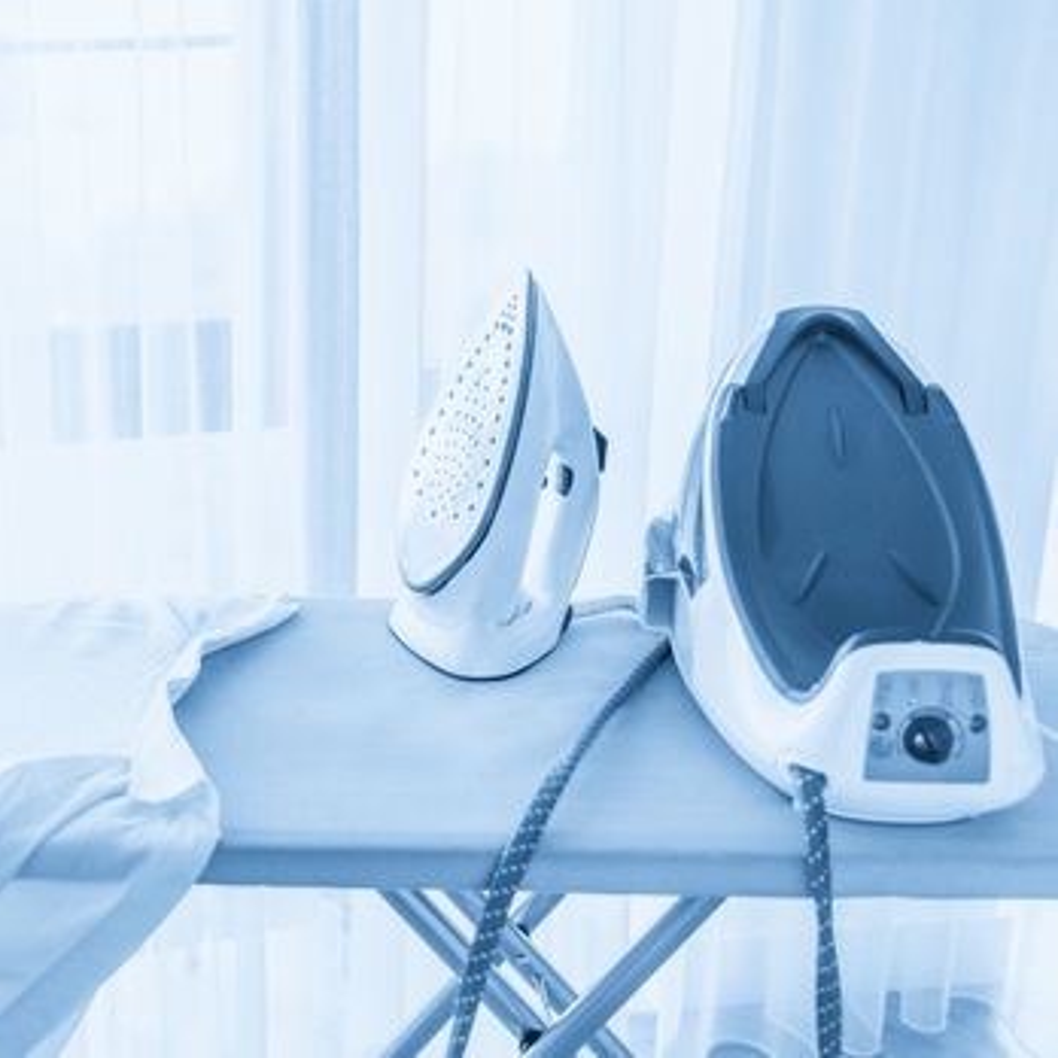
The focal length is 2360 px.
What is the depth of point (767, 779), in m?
1.359
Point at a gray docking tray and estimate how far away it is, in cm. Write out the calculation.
Pixel: (852, 506)
Edge pixels: (785, 311), (898, 639)
Size in the image = sqrt((898 - 785)^2 + (639 - 311)^2) = 347 px
Real size ≈ 21.0 cm
Distance from the camera = focal length * real size / size in the image = 2360 * 21.0 / 347 = 142.8 cm
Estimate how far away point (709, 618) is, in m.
1.442
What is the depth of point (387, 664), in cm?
154.6
